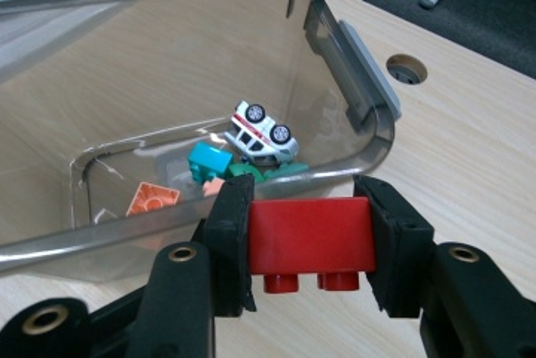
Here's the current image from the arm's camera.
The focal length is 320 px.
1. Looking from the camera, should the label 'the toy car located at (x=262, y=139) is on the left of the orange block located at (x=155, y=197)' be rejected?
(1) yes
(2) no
(1) yes
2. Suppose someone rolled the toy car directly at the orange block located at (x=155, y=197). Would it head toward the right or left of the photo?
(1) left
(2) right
(1) left
